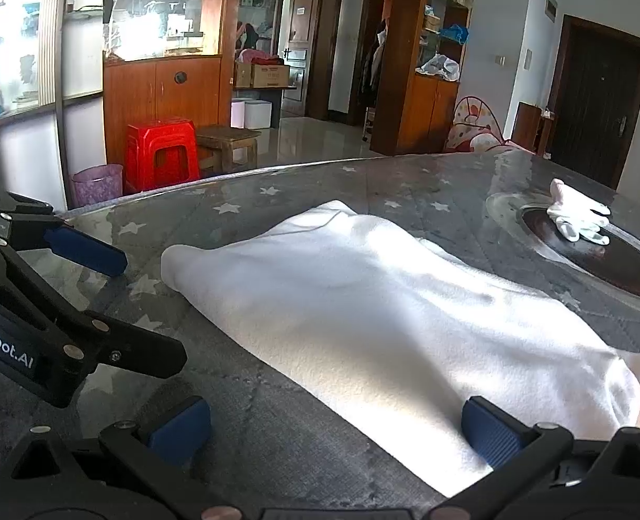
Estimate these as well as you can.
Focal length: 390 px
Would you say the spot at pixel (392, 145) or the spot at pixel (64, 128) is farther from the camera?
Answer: I think the spot at pixel (392, 145).
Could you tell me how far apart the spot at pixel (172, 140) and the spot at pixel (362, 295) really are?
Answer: About 1.75 m apart.
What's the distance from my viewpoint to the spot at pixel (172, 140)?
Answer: About 1.68 m from the camera.
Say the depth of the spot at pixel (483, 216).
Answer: About 0.41 m.
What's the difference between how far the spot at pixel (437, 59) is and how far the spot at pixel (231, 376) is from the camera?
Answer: Depth difference is 3.14 m.
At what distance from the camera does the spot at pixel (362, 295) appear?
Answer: Around 0.19 m.
